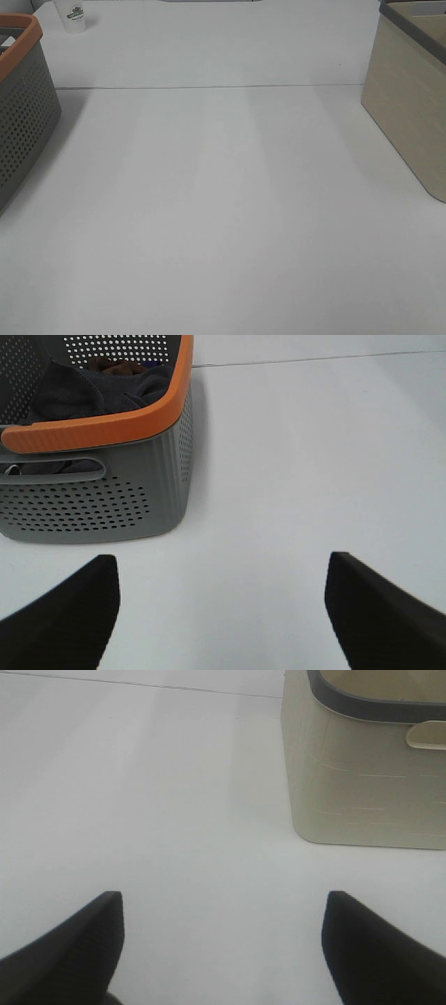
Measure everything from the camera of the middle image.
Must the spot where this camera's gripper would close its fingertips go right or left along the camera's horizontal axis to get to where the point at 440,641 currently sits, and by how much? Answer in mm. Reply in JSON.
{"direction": "right", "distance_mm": 43}

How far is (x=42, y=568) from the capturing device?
405mm

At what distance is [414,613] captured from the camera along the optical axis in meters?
0.08

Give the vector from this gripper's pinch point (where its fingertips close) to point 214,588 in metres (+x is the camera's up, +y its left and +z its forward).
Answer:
(-0.081, 0.008, 0.263)

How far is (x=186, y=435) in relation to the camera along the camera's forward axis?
1.389 feet

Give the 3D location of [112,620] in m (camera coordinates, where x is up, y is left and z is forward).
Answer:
(-0.044, 0.036, 0.115)

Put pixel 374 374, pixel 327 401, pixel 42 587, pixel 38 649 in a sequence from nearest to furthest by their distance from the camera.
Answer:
pixel 38 649 < pixel 42 587 < pixel 327 401 < pixel 374 374

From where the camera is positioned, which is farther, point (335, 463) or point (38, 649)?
point (335, 463)

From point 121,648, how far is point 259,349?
639mm

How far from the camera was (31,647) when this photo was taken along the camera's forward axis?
6.7 cm

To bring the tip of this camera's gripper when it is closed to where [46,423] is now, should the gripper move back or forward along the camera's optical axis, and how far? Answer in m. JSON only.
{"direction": "forward", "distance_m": 0.155}

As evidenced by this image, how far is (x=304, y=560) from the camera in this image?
0.41 m

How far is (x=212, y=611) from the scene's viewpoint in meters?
0.37

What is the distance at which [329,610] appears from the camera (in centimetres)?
12.0

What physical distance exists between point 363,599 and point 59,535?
38.4 centimetres

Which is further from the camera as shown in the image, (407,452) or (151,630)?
(407,452)

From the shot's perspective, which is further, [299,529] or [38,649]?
[299,529]

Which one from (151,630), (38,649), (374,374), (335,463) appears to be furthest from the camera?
(374,374)

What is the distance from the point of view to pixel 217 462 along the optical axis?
51.8 cm

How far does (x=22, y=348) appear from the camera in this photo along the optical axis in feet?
1.69

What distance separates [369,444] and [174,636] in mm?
401

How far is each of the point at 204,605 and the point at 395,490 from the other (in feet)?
0.99

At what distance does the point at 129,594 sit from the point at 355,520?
11.41 inches

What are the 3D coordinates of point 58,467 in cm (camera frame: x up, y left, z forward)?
(2.5, 20.0, 42.6)

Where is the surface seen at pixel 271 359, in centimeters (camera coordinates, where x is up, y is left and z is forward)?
(26.5, -10.4, 72.0)

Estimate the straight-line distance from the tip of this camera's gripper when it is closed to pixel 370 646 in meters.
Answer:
0.05

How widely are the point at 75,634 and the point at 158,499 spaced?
289 millimetres
